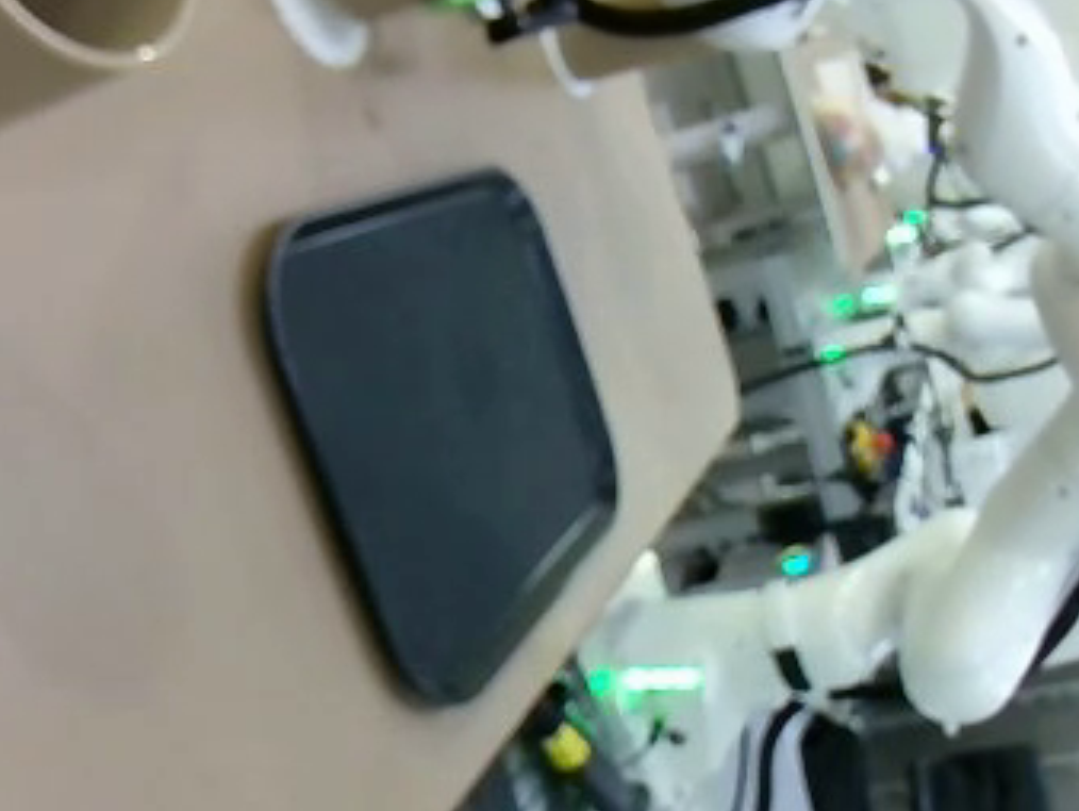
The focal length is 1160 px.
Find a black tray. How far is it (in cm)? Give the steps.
Pixel: (429, 356)
Opposite edges: (377, 202), (522, 638)
Size in pixels = sqrt((522 - 377)**2 + (638 - 202)**2) = 459 px
Actual size ~ 26.0 cm
Depth = focal length * actual size / size in pixels = 1160 * 26.0 / 459 = 65.7 cm
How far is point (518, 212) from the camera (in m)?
0.78
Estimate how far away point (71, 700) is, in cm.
38.1
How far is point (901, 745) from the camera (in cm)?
356.1
